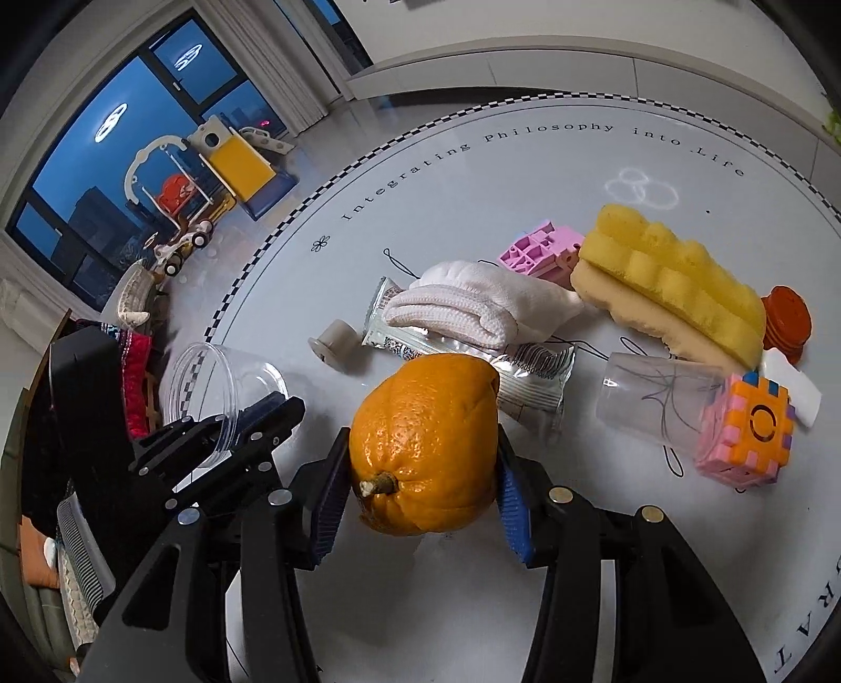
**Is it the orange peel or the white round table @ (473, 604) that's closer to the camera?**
orange peel

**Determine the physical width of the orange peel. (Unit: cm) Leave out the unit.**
4.8

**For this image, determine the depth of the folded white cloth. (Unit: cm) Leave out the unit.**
12.3

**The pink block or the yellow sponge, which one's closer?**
yellow sponge

